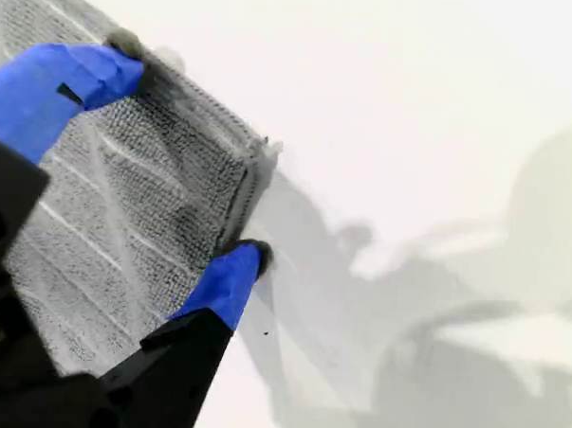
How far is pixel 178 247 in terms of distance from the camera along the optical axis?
0.165 meters

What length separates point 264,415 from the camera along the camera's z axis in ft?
0.578

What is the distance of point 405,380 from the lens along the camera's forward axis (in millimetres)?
141

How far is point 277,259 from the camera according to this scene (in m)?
0.155

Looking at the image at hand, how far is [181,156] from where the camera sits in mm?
157

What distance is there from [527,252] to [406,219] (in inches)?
1.29

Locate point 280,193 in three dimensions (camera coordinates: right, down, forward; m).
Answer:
(-0.002, -0.007, 0.148)

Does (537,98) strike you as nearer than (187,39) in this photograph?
Yes

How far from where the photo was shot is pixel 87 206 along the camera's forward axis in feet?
0.600

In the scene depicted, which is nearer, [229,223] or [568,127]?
[568,127]

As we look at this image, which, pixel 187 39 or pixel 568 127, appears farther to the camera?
pixel 187 39

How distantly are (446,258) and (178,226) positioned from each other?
0.312 feet

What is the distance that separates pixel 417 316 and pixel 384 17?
0.089m

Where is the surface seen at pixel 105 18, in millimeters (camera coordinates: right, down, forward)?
(-68, -74, 161)

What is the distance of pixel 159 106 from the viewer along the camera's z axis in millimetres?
156

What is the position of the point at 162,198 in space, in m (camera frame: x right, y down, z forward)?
(-0.046, -0.006, 0.161)

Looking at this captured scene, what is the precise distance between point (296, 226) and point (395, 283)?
0.038 m

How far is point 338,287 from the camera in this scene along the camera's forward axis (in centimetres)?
14.6

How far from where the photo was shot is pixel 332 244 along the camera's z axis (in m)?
0.143

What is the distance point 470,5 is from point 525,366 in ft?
0.326

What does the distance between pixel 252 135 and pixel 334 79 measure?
0.033m
